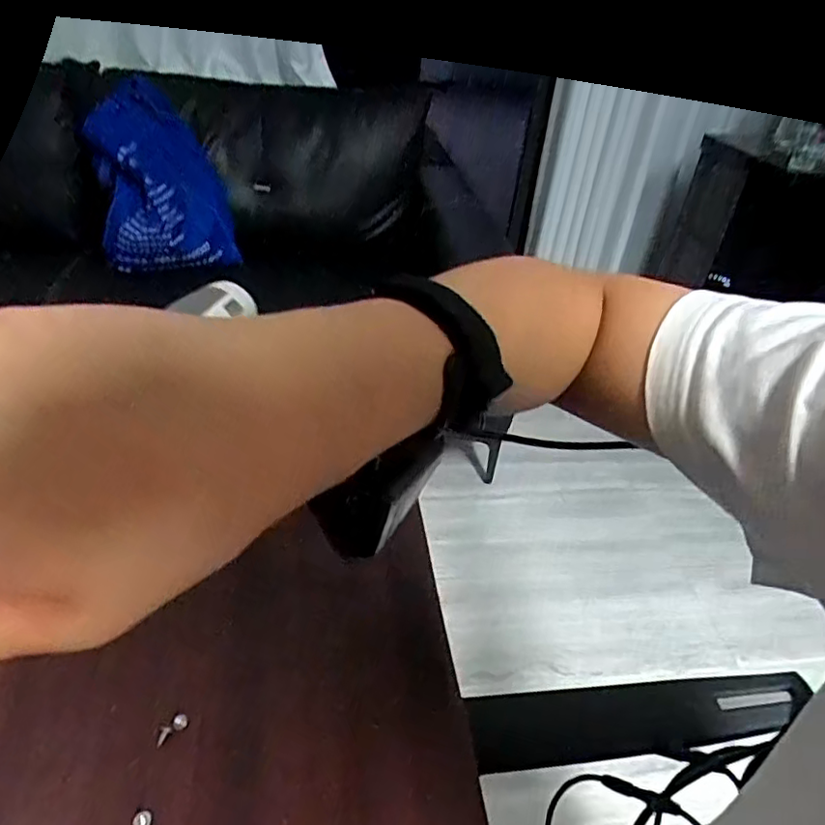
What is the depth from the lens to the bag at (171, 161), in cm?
133.8
